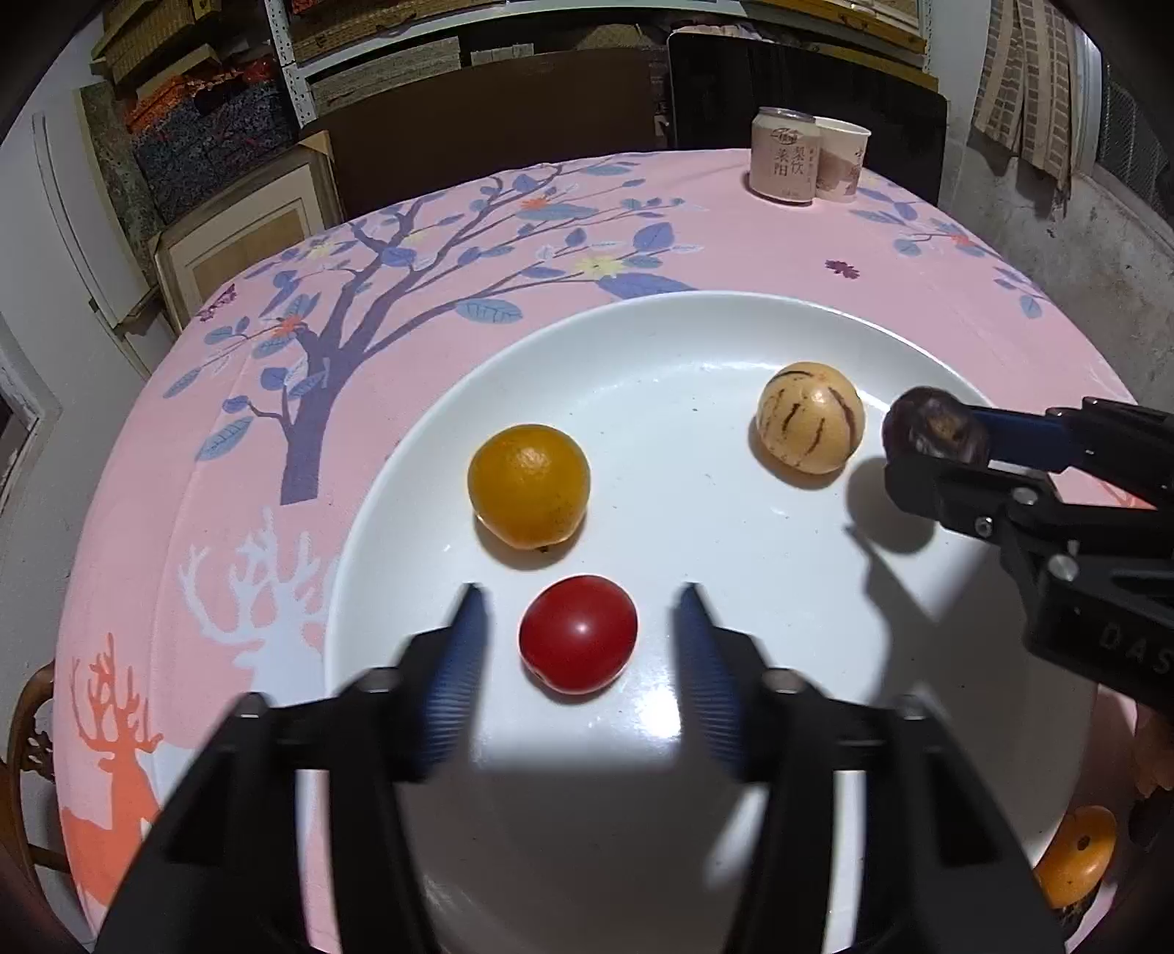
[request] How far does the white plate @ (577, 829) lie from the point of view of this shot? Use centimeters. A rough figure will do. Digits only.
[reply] 9
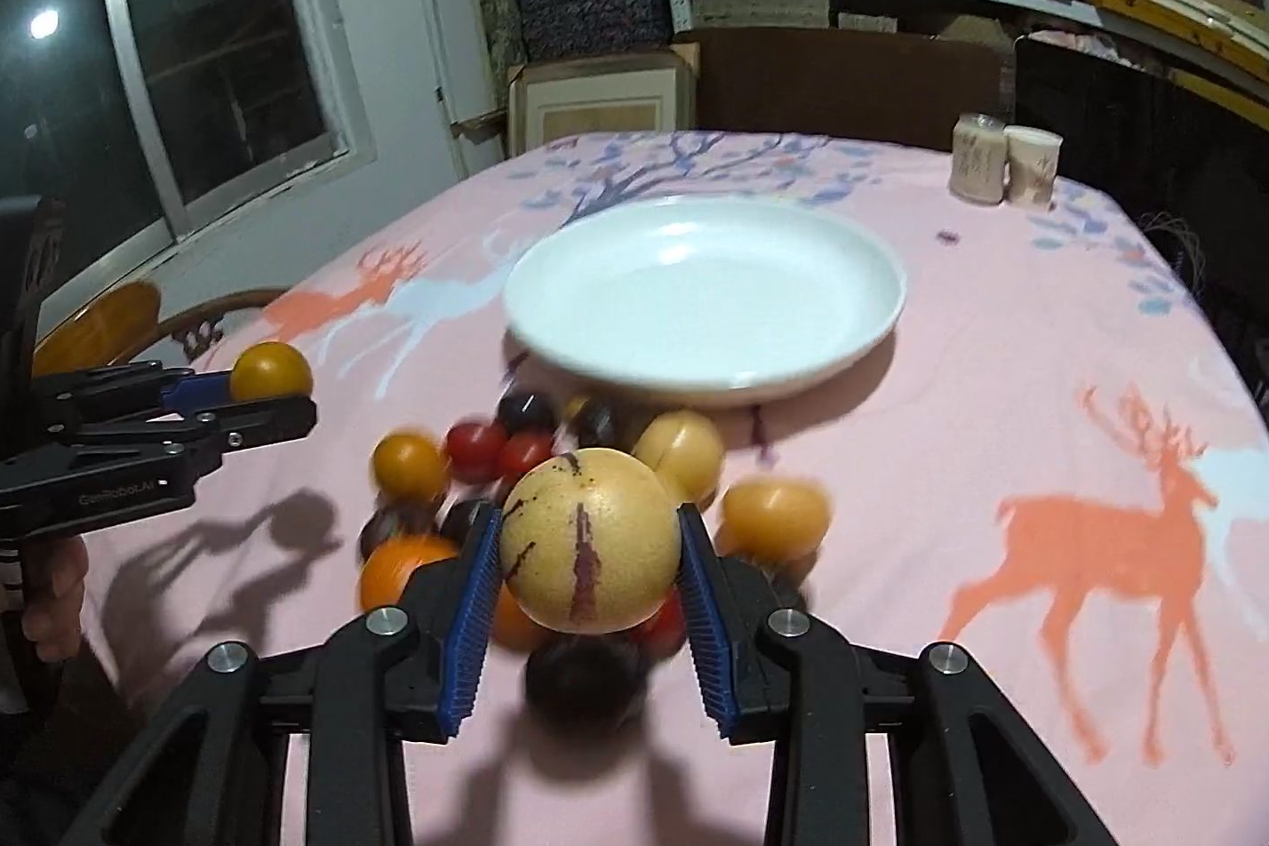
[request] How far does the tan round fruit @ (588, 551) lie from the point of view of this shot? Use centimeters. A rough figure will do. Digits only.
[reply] 10
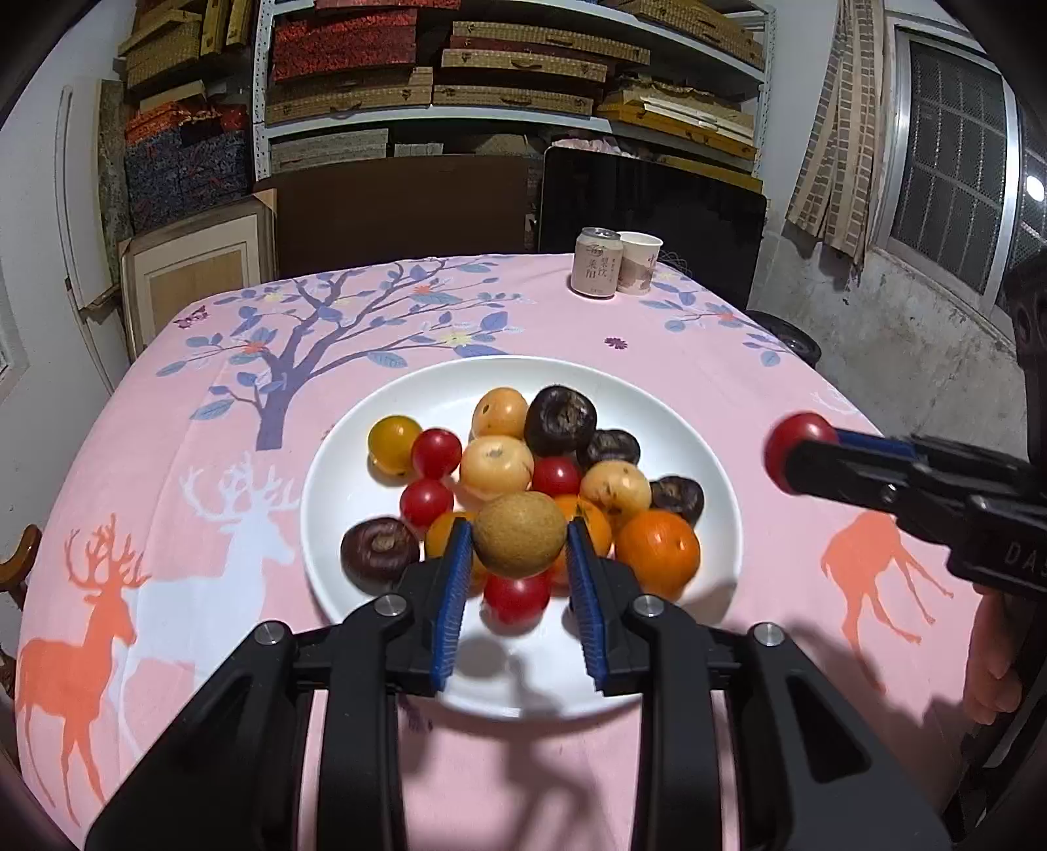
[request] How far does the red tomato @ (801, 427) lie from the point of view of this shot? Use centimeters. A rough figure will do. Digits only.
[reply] 11
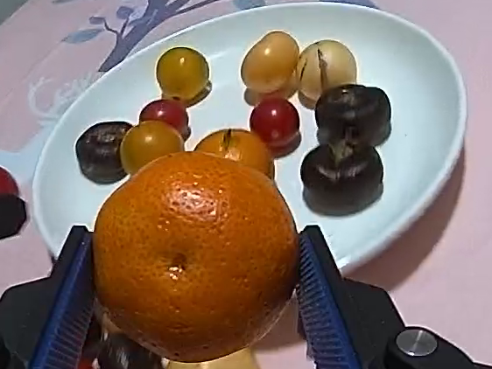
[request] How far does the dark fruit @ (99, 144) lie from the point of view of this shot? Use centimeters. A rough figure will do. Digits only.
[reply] 33
